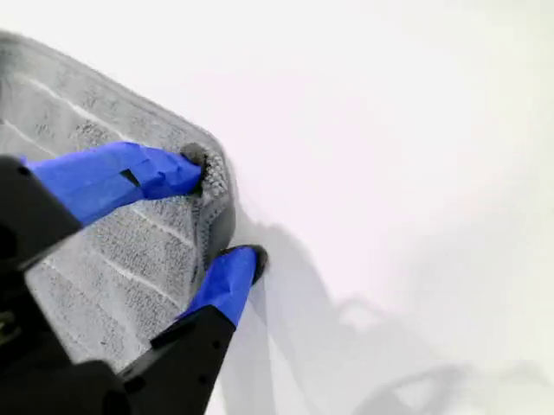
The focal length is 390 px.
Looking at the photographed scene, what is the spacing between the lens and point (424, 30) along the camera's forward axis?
0.113 meters

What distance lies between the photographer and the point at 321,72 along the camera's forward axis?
0.128m

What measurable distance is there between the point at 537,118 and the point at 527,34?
22mm

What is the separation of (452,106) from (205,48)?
0.089m

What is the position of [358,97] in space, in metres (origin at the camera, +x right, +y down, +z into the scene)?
(0.025, -0.035, 0.124)

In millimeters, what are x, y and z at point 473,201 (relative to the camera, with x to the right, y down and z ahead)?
(56, -2, 113)

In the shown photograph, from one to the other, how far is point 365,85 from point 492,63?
3.5cm

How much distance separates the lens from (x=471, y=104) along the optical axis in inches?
4.34

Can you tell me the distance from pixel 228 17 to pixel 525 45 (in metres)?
0.094

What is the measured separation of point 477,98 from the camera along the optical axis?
0.109 metres

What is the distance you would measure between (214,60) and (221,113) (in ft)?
0.064

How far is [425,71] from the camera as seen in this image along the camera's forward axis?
0.114 m

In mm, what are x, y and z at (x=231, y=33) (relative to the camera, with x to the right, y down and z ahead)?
(-17, -62, 141)

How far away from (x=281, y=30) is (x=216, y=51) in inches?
1.06

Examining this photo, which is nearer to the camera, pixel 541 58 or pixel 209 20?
pixel 541 58

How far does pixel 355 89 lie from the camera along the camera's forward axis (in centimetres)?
12.4

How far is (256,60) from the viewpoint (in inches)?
5.42

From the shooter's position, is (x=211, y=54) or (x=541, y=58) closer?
(x=541, y=58)

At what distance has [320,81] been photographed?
0.422ft

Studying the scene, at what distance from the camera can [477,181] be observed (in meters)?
0.112
